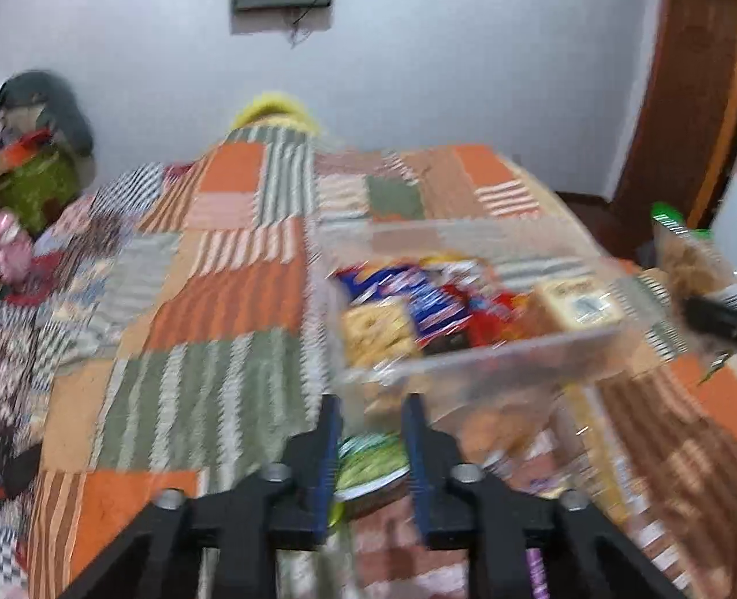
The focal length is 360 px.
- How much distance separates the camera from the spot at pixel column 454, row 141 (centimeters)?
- 163.4 cm.
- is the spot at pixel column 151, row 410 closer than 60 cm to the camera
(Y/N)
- Y.
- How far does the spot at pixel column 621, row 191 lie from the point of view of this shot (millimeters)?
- 1835 mm.
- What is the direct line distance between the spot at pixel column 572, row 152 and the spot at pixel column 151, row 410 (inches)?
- 91.1 in.
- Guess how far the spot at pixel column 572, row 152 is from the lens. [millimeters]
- 1776 mm.
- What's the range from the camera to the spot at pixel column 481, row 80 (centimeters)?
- 141.8 cm.
